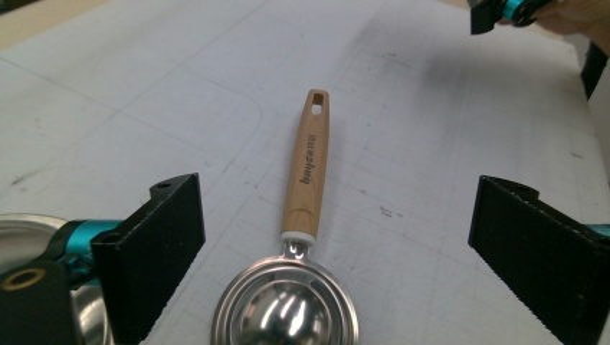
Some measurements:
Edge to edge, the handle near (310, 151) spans 2.3cm.
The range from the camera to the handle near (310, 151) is 20.7cm.
